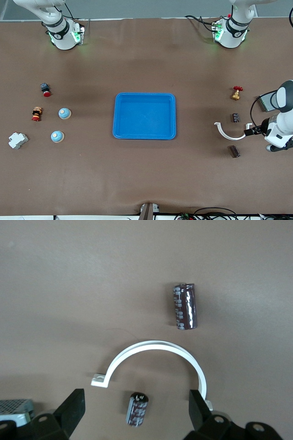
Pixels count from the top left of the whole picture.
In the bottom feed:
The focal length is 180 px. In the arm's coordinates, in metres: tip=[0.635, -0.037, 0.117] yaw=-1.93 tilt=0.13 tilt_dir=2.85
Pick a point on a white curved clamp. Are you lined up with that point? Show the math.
White curved clamp: pixel (156, 348)
Where the gripper would land: (140, 354)
Gap right in the image ~ 0.023 m
Gap up in the image ~ 0.016 m
Image right, in the arm's axes = (cos(yaw), sin(yaw)) = (cos(-1.93), sin(-1.93)) = (-0.352, -0.936)
Image up, in the arm's axes = (-sin(yaw), cos(yaw)) = (0.936, -0.352)
Move = gap right * image right + gap up * image up = 0.023 * (-0.352, -0.936) + 0.016 * (0.936, -0.352) = (0.007, -0.027) m
Target = tip + move = (0.635, -0.037) + (0.007, -0.027) = (0.642, -0.064) m
Distance to move = sqrt(0.007**2 + (-0.027)**2) = 0.028 m
Lined up (within 0.02 m)? 0.028 >= 0.02, so no
